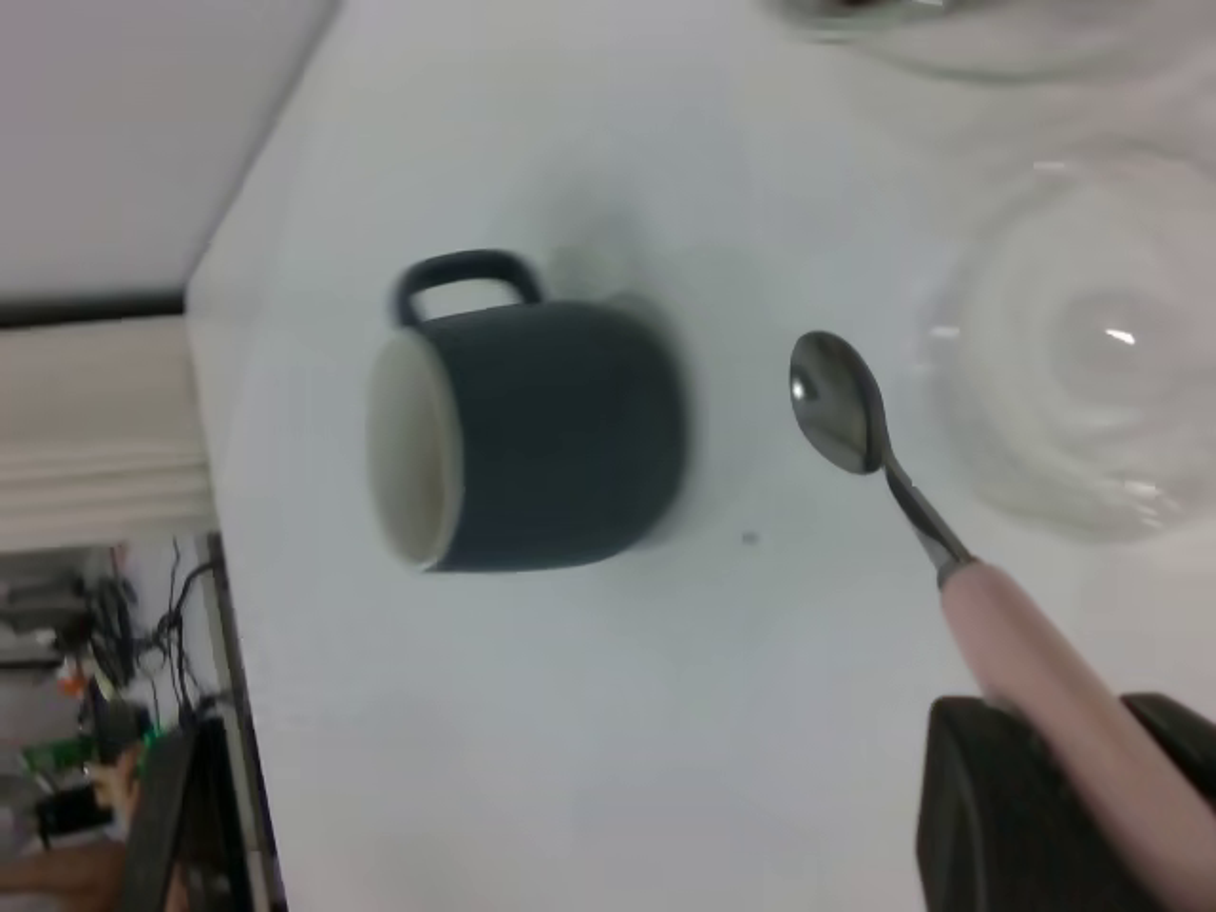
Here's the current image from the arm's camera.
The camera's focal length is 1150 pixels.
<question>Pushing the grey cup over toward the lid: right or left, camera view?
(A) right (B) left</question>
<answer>(A) right</answer>
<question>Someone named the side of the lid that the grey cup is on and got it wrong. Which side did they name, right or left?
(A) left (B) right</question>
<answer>(B) right</answer>
